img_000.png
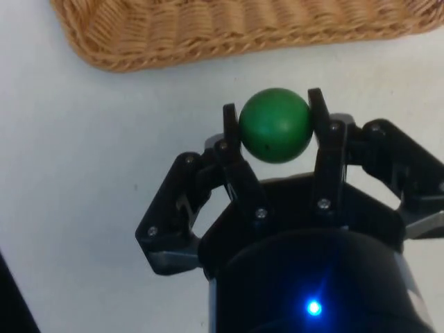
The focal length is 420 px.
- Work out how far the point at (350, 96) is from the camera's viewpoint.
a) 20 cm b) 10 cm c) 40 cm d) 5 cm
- c) 40 cm
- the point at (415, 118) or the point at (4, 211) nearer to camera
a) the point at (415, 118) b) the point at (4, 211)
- a) the point at (415, 118)
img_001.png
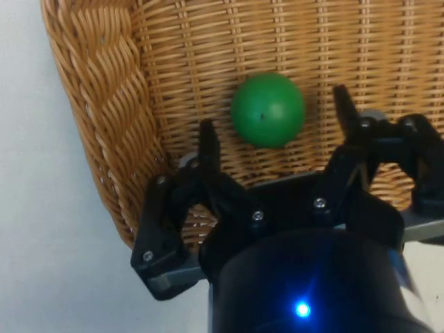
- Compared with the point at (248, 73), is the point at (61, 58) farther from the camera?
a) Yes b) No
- b) No
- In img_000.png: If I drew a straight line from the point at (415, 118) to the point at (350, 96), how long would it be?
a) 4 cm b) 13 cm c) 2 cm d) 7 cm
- d) 7 cm
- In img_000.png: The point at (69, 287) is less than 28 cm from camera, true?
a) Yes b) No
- b) No
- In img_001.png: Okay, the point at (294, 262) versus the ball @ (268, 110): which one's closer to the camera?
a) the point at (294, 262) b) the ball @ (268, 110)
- a) the point at (294, 262)
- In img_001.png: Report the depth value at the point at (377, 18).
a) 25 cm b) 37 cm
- a) 25 cm
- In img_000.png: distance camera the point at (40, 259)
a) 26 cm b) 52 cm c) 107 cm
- b) 52 cm
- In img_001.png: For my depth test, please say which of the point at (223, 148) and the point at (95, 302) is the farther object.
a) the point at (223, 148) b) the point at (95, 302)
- b) the point at (95, 302)
